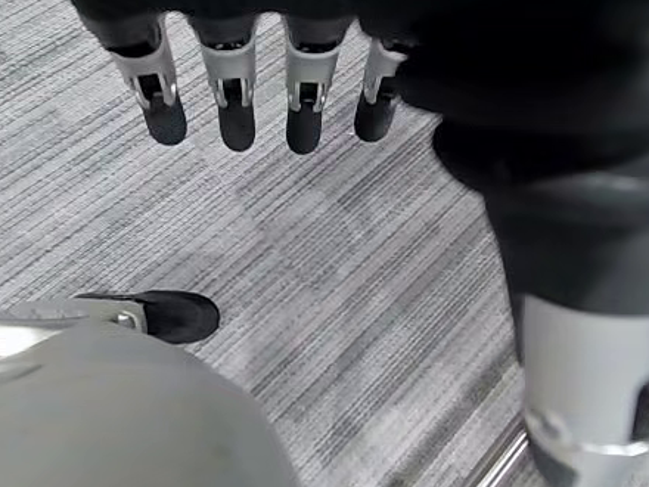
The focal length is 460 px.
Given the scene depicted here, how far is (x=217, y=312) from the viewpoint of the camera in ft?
2.027

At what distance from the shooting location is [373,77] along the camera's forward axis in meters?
0.171

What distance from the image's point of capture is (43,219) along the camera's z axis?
55.5cm

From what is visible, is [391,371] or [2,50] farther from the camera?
[391,371]

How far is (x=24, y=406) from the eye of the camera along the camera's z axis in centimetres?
16.6

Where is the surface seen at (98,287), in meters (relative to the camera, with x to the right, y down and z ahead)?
(-0.288, 0.055, 0.571)

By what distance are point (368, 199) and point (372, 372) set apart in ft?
0.874

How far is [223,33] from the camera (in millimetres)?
108

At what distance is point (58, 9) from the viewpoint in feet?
1.915

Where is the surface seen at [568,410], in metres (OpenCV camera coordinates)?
(0.047, 0.032, 0.092)

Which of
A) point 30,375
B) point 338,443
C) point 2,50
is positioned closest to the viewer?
point 30,375

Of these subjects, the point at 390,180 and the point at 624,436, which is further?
the point at 390,180

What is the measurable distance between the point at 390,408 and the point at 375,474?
0.097m

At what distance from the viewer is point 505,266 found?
0.080m

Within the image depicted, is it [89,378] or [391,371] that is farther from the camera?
[391,371]

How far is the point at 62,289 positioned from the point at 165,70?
49.5 centimetres

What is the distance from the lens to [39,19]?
574mm

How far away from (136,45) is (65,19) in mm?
587

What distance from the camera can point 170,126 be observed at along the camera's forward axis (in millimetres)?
188

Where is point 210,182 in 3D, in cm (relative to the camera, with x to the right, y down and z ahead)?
(-16.0, -8.6, 63.8)

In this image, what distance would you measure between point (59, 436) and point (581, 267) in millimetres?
163

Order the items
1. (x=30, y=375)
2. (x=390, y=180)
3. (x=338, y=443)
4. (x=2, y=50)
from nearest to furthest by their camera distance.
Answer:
(x=30, y=375) < (x=2, y=50) < (x=338, y=443) < (x=390, y=180)

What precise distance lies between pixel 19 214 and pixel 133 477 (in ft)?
1.710
